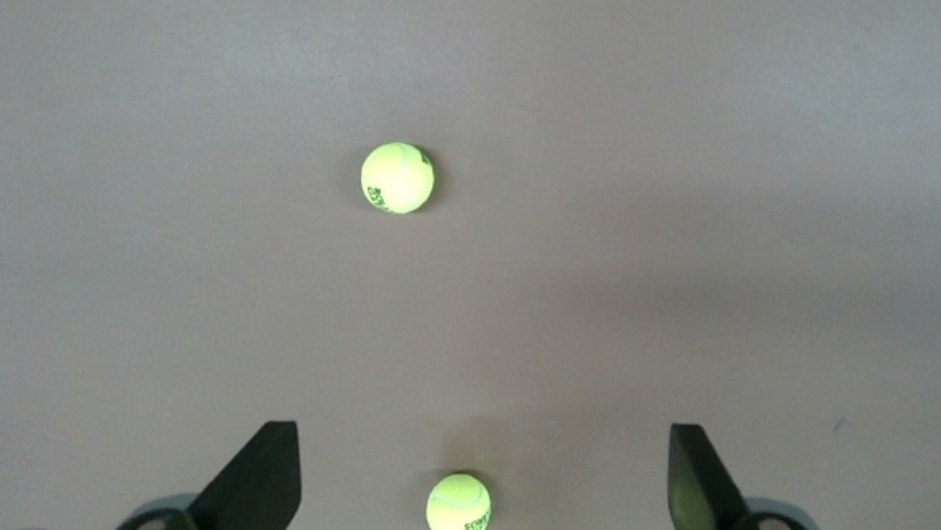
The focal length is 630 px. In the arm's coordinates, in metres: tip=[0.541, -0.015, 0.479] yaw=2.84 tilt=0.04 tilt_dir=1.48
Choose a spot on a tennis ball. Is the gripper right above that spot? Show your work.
Tennis ball: at (397, 179)
Where the gripper would land: (510, 224)
Gap right in the image ~ -0.102 m
Gap up in the image ~ 0.052 m
Image right, in the arm's axes = (cos(yaw), sin(yaw)) = (cos(2.84), sin(2.84)) = (-0.955, 0.297)
Image up, in the arm's axes = (-sin(yaw), cos(yaw)) = (-0.297, -0.955)
Move = gap right * image right + gap up * image up = -0.102 * (-0.955, 0.297) + 0.052 * (-0.297, -0.955) = (0.082, -0.080) m
Goal = tip + move = (0.541, -0.015) + (0.082, -0.080) = (0.623, -0.095) m
Length of the move = sqrt(0.082**2 + (-0.080)**2) = 0.115 m
Lined up (within 0.02 m)? 0.115 >= 0.02, so no
